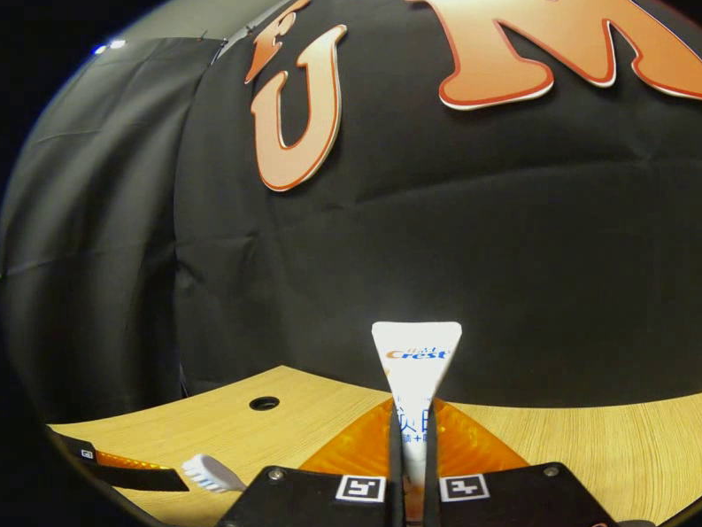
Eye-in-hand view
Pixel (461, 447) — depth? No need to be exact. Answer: about 3 in
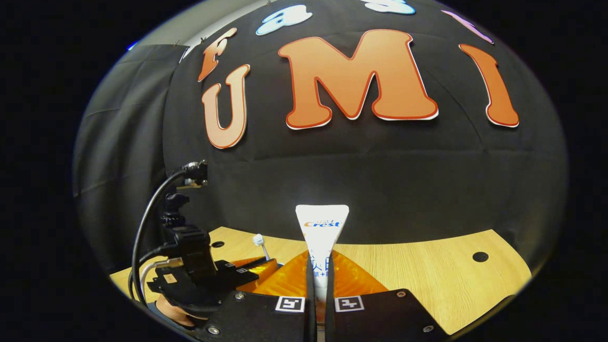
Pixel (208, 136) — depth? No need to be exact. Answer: about 23 in
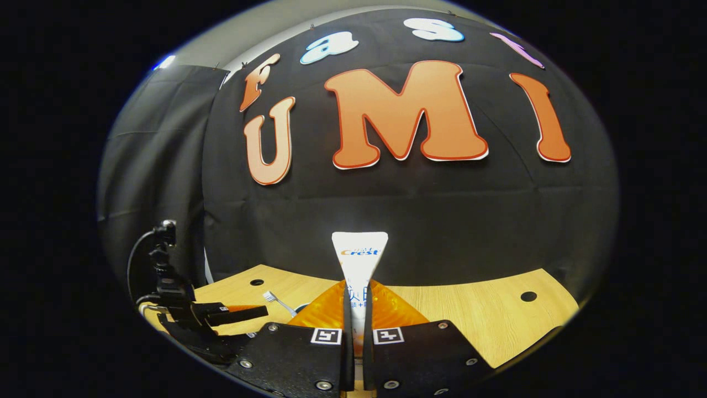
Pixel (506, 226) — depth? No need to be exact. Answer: about 12 in
